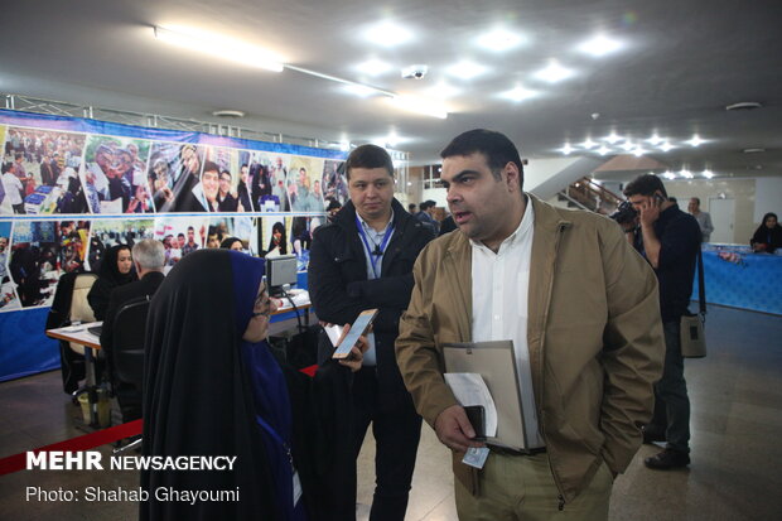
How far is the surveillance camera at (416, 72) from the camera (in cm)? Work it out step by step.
Edge pixels: (401, 72), (427, 72)
True span ≈ 34.6 cm
Span in the image = 427 − 401 = 26 px
Focal length ≈ 470 px
Distance from the camera = focal length × true span ÷ span in the image = 470 × 34.6 ÷ 26 = 625.5 cm
